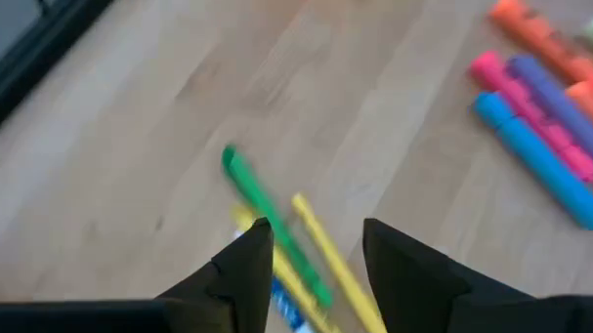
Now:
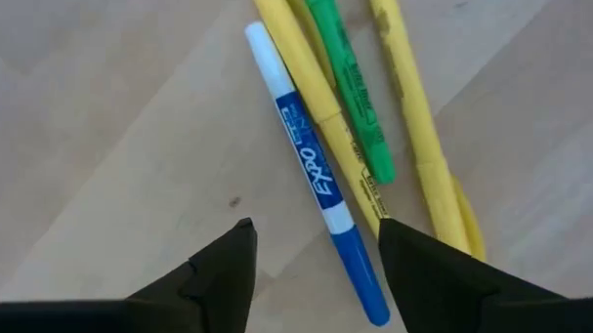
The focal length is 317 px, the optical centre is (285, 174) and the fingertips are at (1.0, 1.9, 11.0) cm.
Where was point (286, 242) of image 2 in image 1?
out of view
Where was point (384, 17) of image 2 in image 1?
[303, 214]
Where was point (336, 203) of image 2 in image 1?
[301, 324]
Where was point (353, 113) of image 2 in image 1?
[299, 267]
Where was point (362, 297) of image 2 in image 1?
out of view
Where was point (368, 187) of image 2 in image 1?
[319, 310]
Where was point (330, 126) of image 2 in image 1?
[289, 278]
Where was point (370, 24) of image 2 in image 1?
[298, 220]
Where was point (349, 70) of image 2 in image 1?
[291, 246]
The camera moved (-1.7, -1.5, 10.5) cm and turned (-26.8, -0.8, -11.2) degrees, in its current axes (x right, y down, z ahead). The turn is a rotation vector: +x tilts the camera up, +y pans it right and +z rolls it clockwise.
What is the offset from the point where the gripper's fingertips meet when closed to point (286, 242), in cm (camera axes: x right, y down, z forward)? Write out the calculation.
Same point in image 1: out of view, so can't triangulate
Depth ≈ 14.6 cm
Right of the camera = (x - centre x) · depth / focal length = (286 - 285) · 14.6 / 317 = 0.0 cm
Down from the camera = (y - centre y) · depth / focal length = (242 - 174) · 14.6 / 317 = 3.1 cm
Offset = (right, down, depth) - fingertips = (0.0, 3.1, 14.6) - (1.0, 1.9, 11.0) = (-1.0, 1.2, 3.6) cm
Would closing now pinch that exact spot? no
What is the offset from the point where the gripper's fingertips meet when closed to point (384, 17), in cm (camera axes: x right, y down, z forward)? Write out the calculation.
Same point in image 1: (303, 214)
Lens distortion: small
Without the rotation = (303, 214) rotated by (26.8, 0.8, 11.2) degrees = (315, 66)
Disparity in x = 315 - 384 = -69 px
Pixels from centre = 315 - 285 = 30 px
Depth = (focal length · move right - pixels from centre · move ahead) / disparity = (317 · (-1.7) - 30 · 10.5) / (-69) = (-538.9 - 315) / (-69) = -853.9 / (-69) = 12.4 cm
Right of the camera = (x - centre x) · depth / focal length = (384 - 285) · 12.4 / 317 = 3.9 cm
Down from the camera = (y - centre y) · depth / focal length = (17 - 174) · 12.4 / 317 = -6.1 cm
Offset = (right, down, depth) - fingertips = (3.9, -6.1, 12.4) - (1.0, 1.9, 11.0) = (2.9, -8.0, 1.4) cm
Would closing now pinch that exact spot? no
